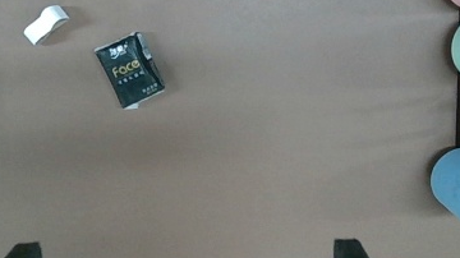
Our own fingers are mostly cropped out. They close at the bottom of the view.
Question: How far is it from the fingertips to the white crumpled scrap?
Answer: 435 mm

